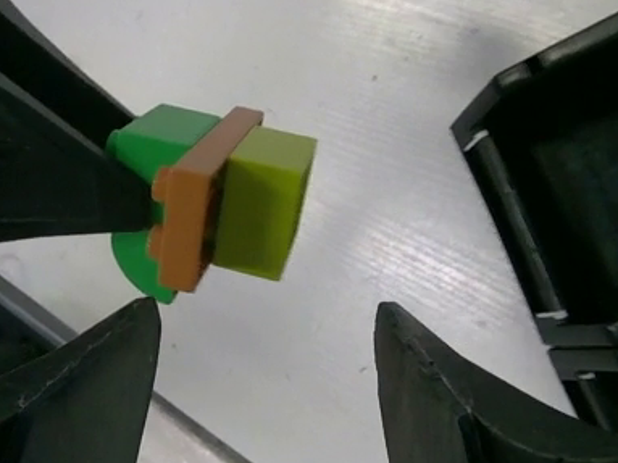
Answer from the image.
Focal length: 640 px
1. Determine whether the spot at column 341, row 54 or the spot at column 538, row 212 is closer to the camera.
the spot at column 538, row 212
2. If I'm looking through this camera, how far away is the spot at column 78, row 242? A rough figure will do.
approximately 0.53 m
3. Who's closer to the camera, the spot at column 275, row 426 or the spot at column 433, row 379?
the spot at column 433, row 379
4. checking depth order, the spot at column 576, row 434 or the spot at column 26, row 36 nearer the camera?
the spot at column 576, row 434
5. What is the distance between the spot at column 576, row 434 and the spot at column 78, row 242, measured point to point? A rough figure will do.
approximately 0.51 m
6. How far from the spot at column 275, row 426 is the spot at column 341, row 54? A rough figure will do.
approximately 0.25 m
